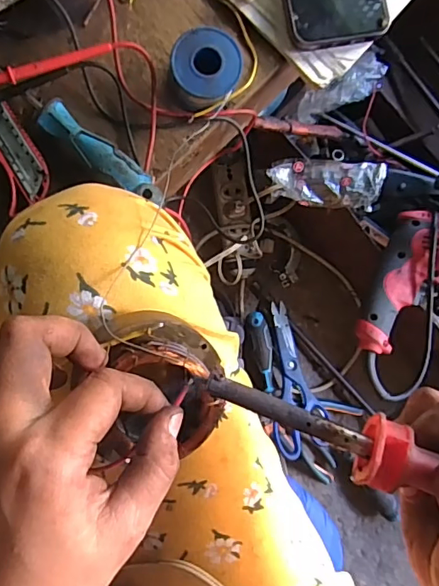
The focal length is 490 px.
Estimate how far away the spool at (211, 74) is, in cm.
38.5
